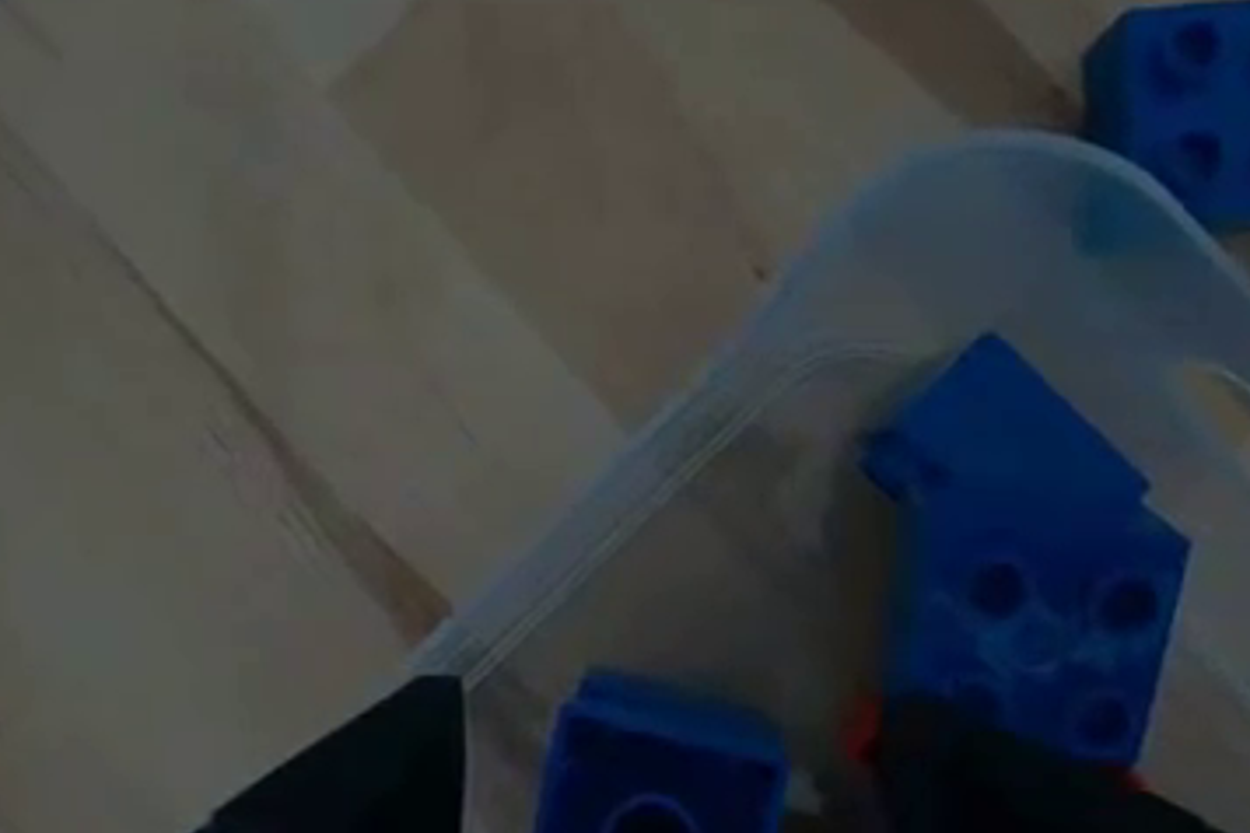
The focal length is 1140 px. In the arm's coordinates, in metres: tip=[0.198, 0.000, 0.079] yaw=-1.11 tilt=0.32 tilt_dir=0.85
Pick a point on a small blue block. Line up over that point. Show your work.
Small blue block: at (663, 764)
Spot straight below the gripper: (700, 602)
Gap right in the picture ≈ -0.005 m
Gap up in the picture ≈ -0.017 m
Picture right, in the arm's axes = (cos(yaw), sin(yaw)) = (cos(-1.11), sin(-1.11)) = (0.445, -0.896)
Picture up, in the arm's axes = (-sin(yaw), cos(yaw)) = (0.896, 0.445)
Move = gap right · picture right + gap up · picture up = -0.005 · (0.445, -0.896) + (-0.017) · (0.896, 0.445) = (-0.017, -0.003) m
Goal = tip + move = (0.198, 0.000) + (-0.017, -0.003) = (0.181, -0.003) m
Length of the move = √((-0.017)² + (-0.003)²) = 0.017 m
Lined up to begin with (within 0.02 m)? 0.017 < 0.02, so yes
